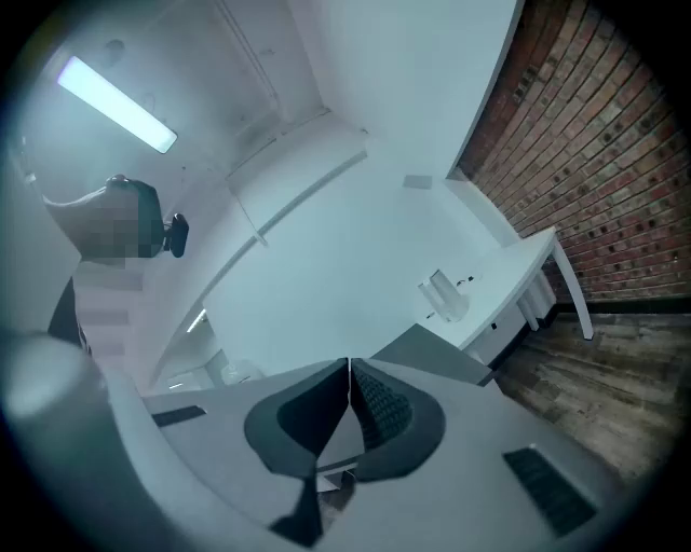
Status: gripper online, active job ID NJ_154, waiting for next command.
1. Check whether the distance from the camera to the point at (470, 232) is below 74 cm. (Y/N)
N
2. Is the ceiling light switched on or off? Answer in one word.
On
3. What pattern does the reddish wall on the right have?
Rows of bricks
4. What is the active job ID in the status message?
NJ_154
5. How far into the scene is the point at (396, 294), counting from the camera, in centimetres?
The camera is 101.9 cm from the point at (396, 294).
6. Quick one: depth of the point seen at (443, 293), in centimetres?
About 58.4 cm from the camera.
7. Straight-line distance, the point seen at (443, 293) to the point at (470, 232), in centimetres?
approx 75.2 cm
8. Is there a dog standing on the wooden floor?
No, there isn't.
